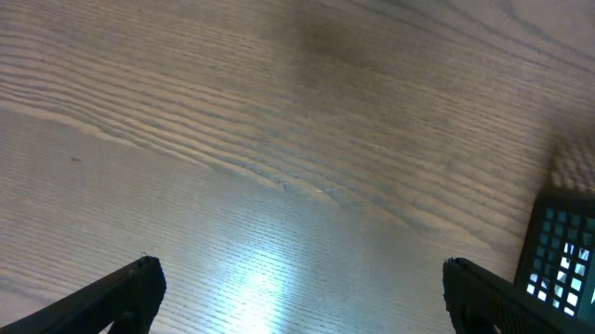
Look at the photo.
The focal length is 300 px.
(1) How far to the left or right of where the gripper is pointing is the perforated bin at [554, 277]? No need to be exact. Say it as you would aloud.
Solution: right two hundred thirty-three millimetres
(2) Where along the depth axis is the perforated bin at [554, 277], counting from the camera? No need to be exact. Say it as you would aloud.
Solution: two hundred seventy-two millimetres
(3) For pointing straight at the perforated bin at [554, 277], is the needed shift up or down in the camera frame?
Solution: down
